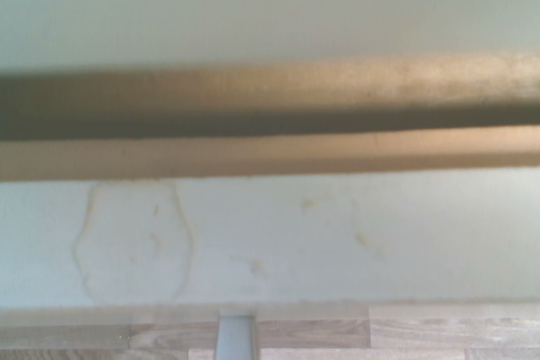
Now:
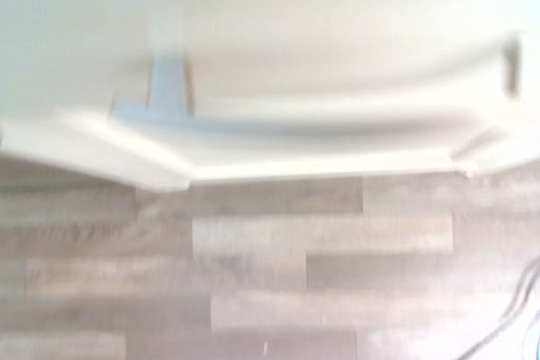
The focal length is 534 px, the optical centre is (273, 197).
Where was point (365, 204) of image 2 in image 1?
[373, 338]
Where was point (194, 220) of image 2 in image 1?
[191, 352]
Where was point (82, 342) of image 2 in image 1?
out of view
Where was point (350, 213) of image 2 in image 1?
[357, 347]
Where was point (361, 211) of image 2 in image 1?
[368, 346]
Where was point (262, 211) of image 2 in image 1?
[263, 342]
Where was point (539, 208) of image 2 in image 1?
out of view
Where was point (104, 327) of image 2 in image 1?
out of view
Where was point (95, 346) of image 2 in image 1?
out of view
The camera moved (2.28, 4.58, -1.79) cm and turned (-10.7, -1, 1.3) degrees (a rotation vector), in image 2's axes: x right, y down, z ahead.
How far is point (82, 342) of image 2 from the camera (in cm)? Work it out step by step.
Same point in image 1: out of view, so can't triangulate
Depth ≈ 94.9 cm
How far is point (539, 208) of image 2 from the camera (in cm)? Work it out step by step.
Same point in image 1: out of view, so can't triangulate
Depth ≈ 90.5 cm
